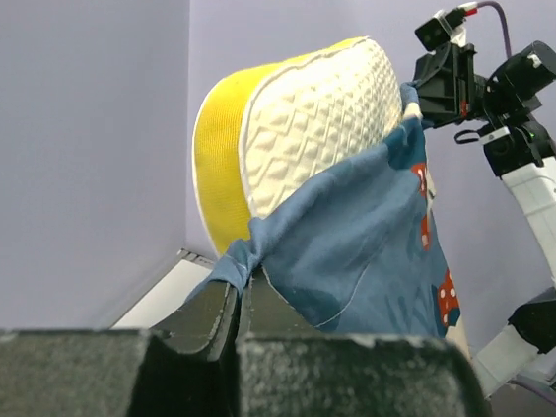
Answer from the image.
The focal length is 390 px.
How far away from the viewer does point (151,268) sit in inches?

about 41.4 inches

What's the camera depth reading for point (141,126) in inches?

about 33.1 inches

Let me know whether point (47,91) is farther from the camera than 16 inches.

yes

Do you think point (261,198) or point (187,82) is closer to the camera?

point (261,198)

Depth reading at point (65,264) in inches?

about 29.1 inches

